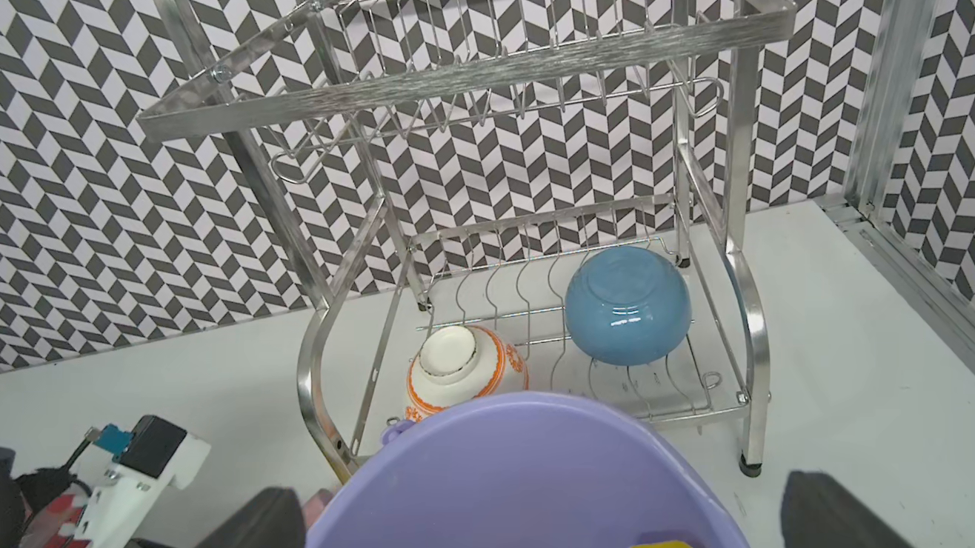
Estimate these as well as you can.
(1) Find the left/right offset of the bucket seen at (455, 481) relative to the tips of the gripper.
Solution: left 31 mm
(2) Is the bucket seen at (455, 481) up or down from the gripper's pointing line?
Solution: down
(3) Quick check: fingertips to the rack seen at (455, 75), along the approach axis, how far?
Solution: 144 mm
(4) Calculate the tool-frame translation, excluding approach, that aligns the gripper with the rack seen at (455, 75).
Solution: left 24 mm and up 45 mm
